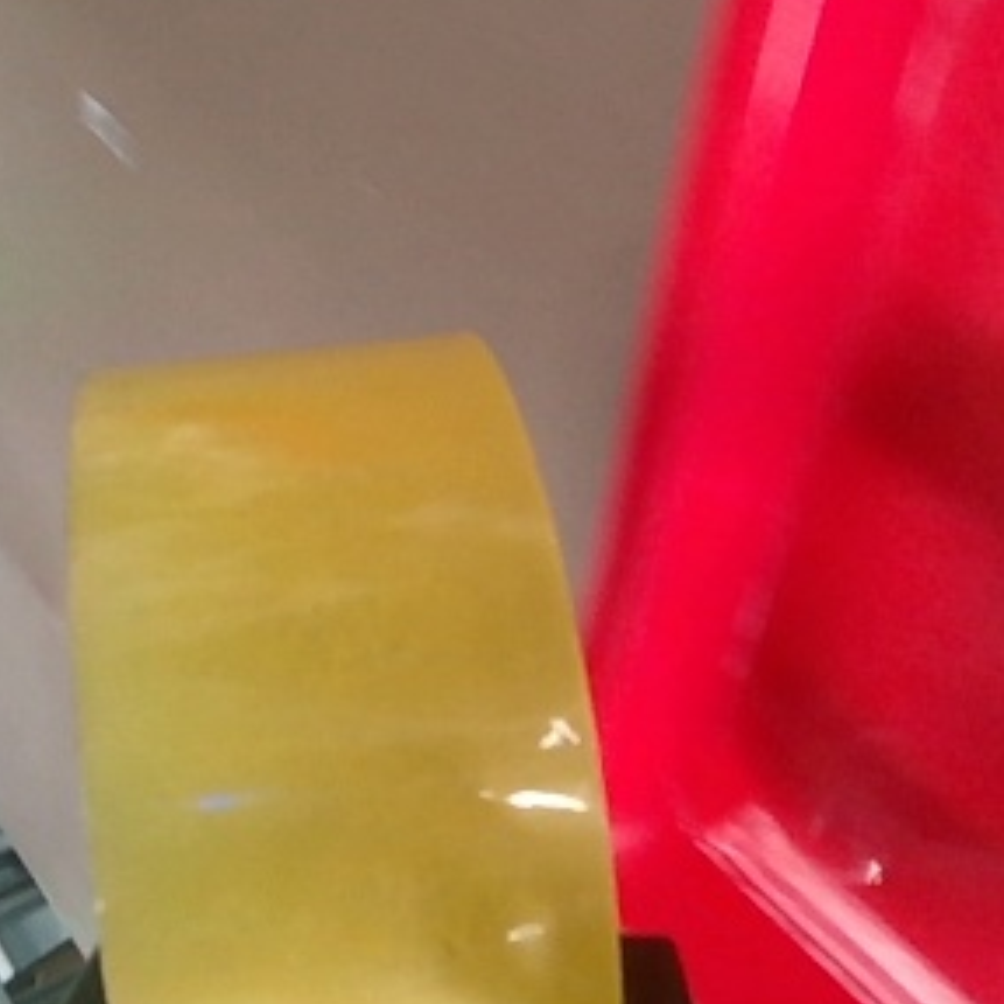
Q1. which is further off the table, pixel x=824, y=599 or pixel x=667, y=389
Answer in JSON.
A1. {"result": "pixel x=667, y=389"}

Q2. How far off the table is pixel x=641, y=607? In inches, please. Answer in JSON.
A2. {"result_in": 1}

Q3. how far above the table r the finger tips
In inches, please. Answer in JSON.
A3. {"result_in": 5}

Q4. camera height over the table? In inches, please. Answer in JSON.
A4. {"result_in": 8}

